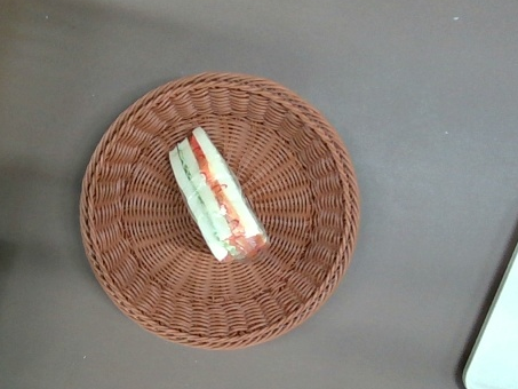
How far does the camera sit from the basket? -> 52.0cm, roughly.
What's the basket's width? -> That'd be about 29.7cm.
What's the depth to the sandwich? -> It's 45.3cm away.
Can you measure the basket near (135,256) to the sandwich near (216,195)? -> Best guess: 13.1cm.
